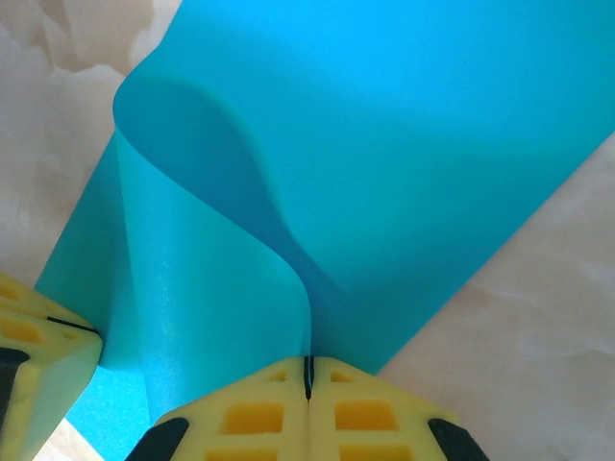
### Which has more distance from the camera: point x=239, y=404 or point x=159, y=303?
Probably point x=159, y=303.

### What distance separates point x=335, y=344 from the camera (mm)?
The camera is 92 mm from point x=335, y=344.

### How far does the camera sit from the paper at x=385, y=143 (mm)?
Roughly 84 mm from the viewpoint.

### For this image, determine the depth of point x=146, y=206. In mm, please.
Around 103 mm.

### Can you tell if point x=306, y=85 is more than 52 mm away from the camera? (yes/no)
yes

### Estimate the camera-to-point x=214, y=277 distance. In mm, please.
Estimated at 98 mm.

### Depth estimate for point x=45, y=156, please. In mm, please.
114 mm, roughly.

